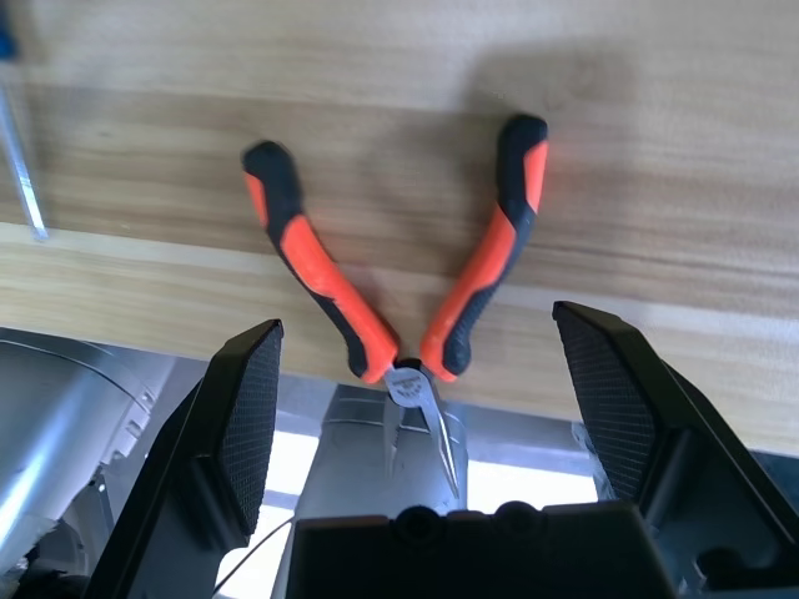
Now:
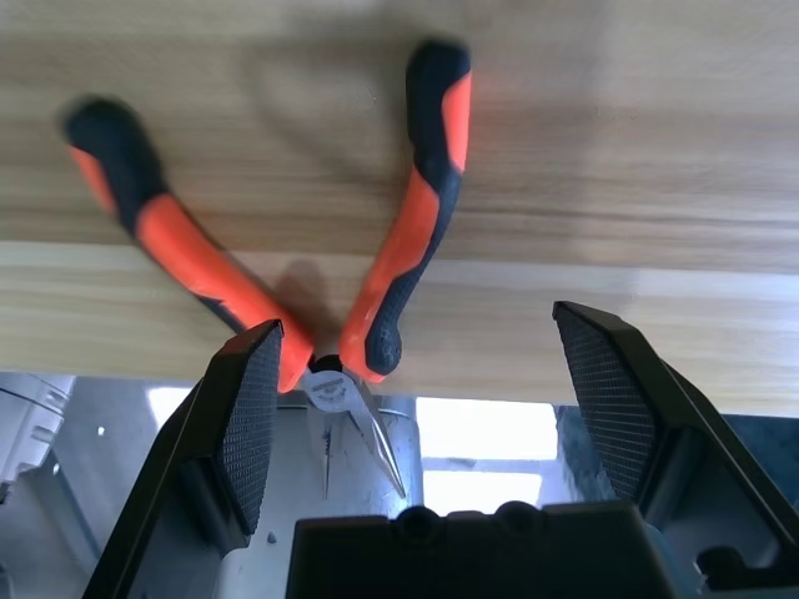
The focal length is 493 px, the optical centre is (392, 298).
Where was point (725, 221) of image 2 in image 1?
[751, 271]
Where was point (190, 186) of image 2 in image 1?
[321, 212]
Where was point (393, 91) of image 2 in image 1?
[486, 152]
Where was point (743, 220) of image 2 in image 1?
[766, 271]
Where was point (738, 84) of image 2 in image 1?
[758, 162]
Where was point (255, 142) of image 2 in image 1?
[376, 183]
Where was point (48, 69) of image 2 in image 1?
[237, 121]
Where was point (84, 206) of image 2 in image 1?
[238, 221]
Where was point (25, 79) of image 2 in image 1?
[220, 128]
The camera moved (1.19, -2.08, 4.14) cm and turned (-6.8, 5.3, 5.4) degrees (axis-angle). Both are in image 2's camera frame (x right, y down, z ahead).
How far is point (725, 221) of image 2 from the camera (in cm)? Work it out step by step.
In image 1: (751, 271)
Lens distortion: small
With the camera's turn undone = (751, 271) rotated by (6.8, -5.3, -5.4) degrees = (684, 185)
Shift in x = 684 - 725 = -41 px
Pixels from centre = 684 - 392 = 292 px
Depth = (focal length * move right - pixels from centre * move ahead) / shift = (493 * 1.19 - 292 * 4.14) / (-41) = (586.67 - 1208.88) / (-41) = -622.21 / (-41) = 15.2 cm
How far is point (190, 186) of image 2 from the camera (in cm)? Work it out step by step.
In image 1: (321, 212)
Lens distortion: small
With the camera's turn undone = (321, 212) rotated by (6.8, -5.3, -5.4) degrees = (260, 158)
Shift in x = 260 - 190 = 70 px
Pixels from centre = 260 - 392 = -132 px
Depth = (focal length * move right - pixels from centre * move ahead) / shift = (493 * 1.19 - (-132) * 4.14) / 70 = (586.67 - (-546.48)) / 70 = 1133.15 / 70 = 16.2 cm
